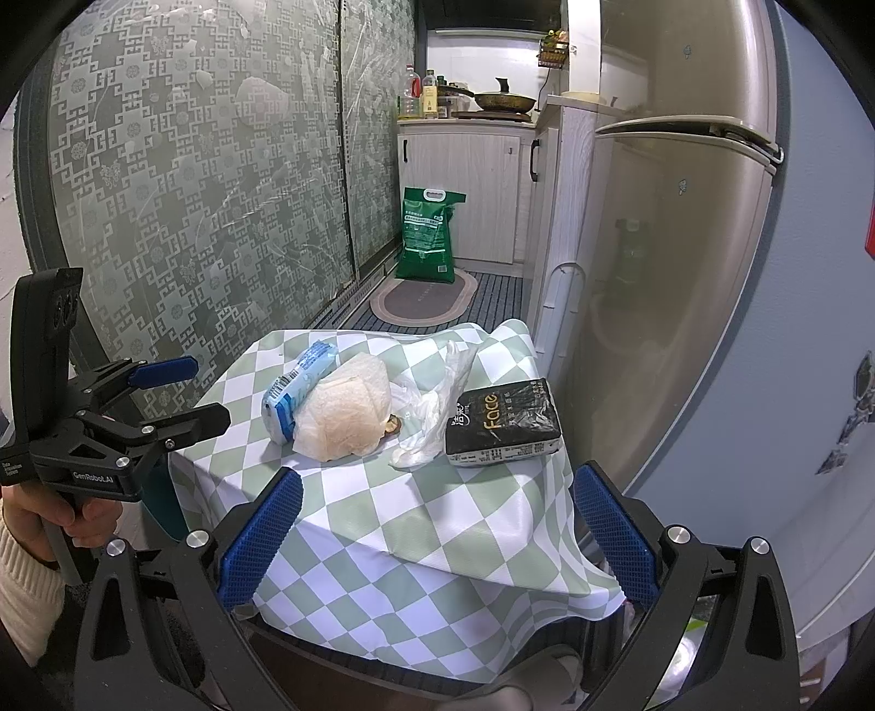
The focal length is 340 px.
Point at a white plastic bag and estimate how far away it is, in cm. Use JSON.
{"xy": [342, 418], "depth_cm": 21.1}
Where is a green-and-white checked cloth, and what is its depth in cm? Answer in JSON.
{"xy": [432, 569], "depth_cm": 16.0}
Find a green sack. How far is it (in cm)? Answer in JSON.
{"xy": [426, 252], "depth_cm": 140.0}
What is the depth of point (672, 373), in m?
0.183
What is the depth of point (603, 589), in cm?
16.1
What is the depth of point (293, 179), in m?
0.717
